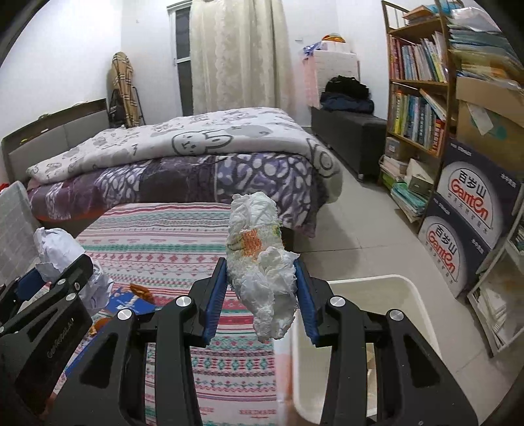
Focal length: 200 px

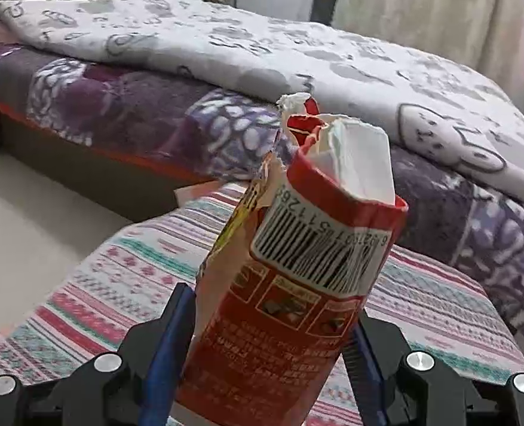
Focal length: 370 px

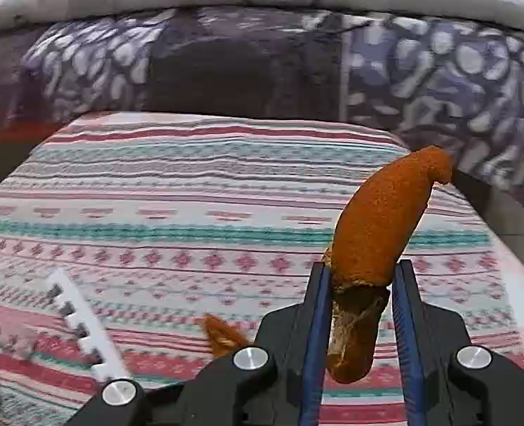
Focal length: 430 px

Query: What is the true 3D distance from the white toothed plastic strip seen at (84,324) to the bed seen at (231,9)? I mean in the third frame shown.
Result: 45.0 centimeters
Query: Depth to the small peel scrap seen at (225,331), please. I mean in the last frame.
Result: 29.6 centimeters
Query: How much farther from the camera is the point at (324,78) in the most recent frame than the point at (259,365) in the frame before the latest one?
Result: 41.1 centimeters
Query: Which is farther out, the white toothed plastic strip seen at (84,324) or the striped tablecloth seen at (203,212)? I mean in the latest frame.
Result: the striped tablecloth
